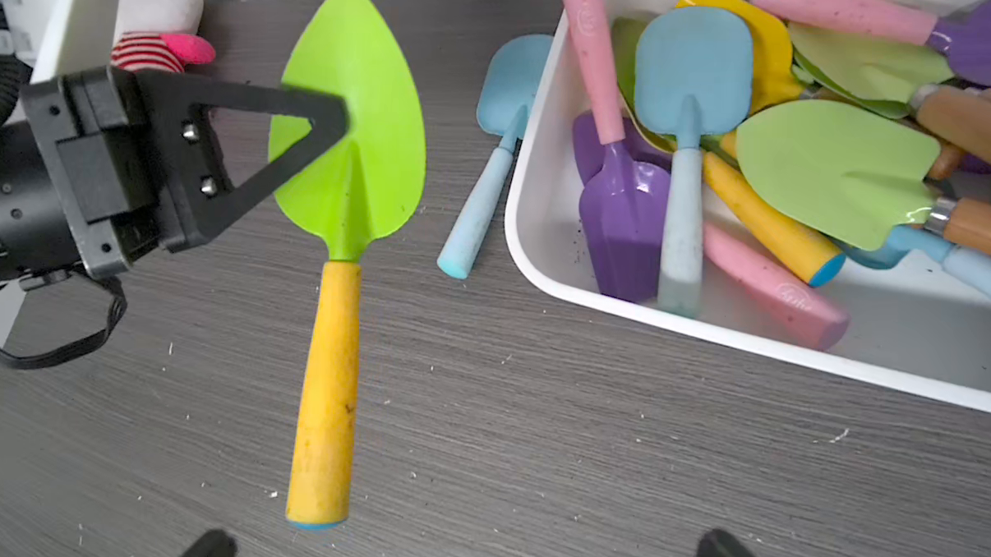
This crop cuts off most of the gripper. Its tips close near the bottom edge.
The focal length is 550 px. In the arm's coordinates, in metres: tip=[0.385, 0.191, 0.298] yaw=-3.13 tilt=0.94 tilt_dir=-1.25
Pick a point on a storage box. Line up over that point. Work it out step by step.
Storage box: pixel (520, 221)
Going straight down, the gripper lands at: (652, 518)
Error right in the picture ≈ -0.054 m
Error up in the picture ≈ 0.159 m
Picture right, in the arm's axes = (cos(yaw), sin(yaw)) = (cos(-3.13), sin(-3.13)) = (-1.000, -0.012)
Picture up, in the arm's axes = (-sin(yaw), cos(yaw)) = (0.012, -1.000)
Move = error right · picture right + error up · picture up = -0.054 · (-1.000, -0.012) + 0.159 · (0.012, -1.000) = (0.056, -0.158) m
Target = tip + move = (0.385, 0.191) + (0.056, -0.158) = (0.441, 0.033) m
Length of the move = √(0.056² + (-0.158)²) = 0.168 m
Lined up before moving (within 0.02 m)? 0.168 ≥ 0.02, so no
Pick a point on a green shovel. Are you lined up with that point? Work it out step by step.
Green shovel: pixel (352, 145)
Going straight down, the gripper lands at: (652, 518)
Error right in the picture ≈ -0.091 m
Error up in the picture ≈ 0.142 m
Picture right, in the arm's axes = (cos(yaw), sin(yaw)) = (cos(-3.13), sin(-3.13)) = (-1.000, -0.012)
Picture up, in the arm's axes = (-sin(yaw), cos(yaw)) = (0.012, -1.000)
Move = error right · picture right + error up · picture up = -0.091 · (-1.000, -0.012) + 0.142 · (0.012, -1.000) = (0.093, -0.141) m
Target = tip + move = (0.385, 0.191) + (0.093, -0.141) = (0.478, 0.050) m
Length of the move = √(0.093² + (-0.141)²) = 0.169 m
Lined up (within 0.02 m)? 0.169 ≥ 0.02, so no
